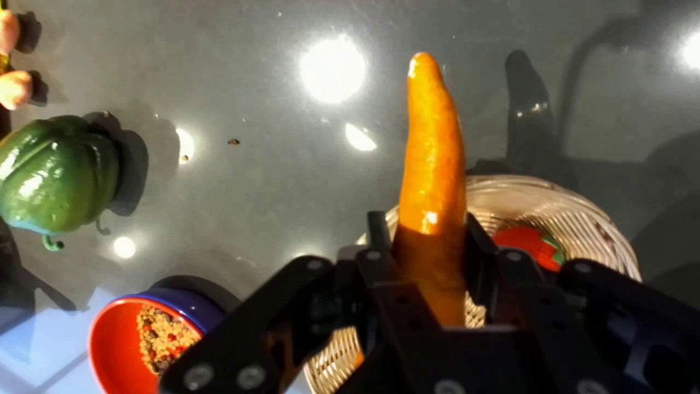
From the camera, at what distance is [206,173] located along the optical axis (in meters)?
0.33

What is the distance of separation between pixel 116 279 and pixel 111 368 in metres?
0.08

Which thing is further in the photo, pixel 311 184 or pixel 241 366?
pixel 311 184

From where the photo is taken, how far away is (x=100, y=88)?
33.1cm

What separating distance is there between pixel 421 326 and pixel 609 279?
0.06m

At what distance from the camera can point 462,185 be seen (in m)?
0.16

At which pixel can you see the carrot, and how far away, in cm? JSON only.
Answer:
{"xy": [435, 148], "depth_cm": 15.8}

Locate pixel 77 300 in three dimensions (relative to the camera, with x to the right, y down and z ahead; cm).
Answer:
(-28.6, 10.7, 41.9)

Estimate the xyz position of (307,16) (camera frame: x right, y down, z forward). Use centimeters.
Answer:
(-2.9, -12.1, 26.7)

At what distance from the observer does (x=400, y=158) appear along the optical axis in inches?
10.83

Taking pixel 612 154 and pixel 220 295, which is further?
pixel 220 295

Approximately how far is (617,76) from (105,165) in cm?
35.9

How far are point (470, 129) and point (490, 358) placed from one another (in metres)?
0.19

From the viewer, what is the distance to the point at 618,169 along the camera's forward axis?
0.24 metres

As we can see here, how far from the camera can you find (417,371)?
7.2 cm

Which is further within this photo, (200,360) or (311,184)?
(311,184)

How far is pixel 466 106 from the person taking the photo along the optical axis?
25.3cm

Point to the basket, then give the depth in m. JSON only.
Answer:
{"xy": [525, 204], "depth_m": 0.230}

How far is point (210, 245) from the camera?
34.6 centimetres
